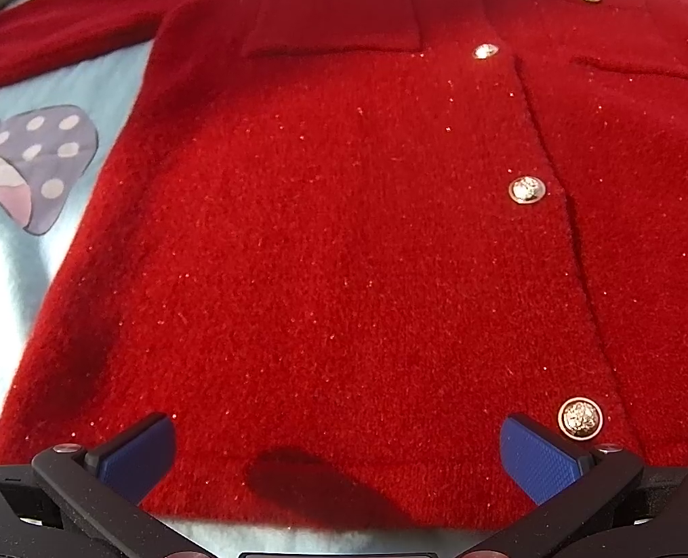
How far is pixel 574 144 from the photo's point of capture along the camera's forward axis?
0.782 ft

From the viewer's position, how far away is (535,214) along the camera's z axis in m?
0.212

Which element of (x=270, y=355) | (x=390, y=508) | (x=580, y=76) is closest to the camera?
(x=390, y=508)

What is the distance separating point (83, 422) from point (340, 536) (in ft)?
0.352

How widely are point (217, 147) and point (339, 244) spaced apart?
90 millimetres

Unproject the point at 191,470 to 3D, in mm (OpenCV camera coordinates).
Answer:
(-55, 69, 167)

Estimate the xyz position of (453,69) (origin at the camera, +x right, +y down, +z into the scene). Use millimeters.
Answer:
(63, -122, 271)

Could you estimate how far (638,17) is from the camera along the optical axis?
0.312m

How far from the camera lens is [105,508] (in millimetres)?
70

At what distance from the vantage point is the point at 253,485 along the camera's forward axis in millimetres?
164

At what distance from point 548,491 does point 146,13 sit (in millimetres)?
400

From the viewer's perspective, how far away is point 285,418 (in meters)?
0.177

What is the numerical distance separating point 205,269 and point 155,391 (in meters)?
0.058

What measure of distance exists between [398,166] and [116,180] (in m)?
0.140

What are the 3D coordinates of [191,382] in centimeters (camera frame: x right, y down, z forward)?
(-5.8, 3.9, 18.5)

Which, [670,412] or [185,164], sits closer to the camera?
[670,412]

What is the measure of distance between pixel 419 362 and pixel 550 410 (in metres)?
0.052

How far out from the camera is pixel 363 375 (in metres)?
0.184

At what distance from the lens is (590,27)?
11.96 inches

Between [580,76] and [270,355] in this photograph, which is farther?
[580,76]

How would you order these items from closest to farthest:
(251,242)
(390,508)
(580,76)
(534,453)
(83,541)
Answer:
1. (83,541)
2. (534,453)
3. (390,508)
4. (251,242)
5. (580,76)

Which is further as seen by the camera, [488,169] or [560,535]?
[488,169]

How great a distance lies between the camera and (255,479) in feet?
0.541
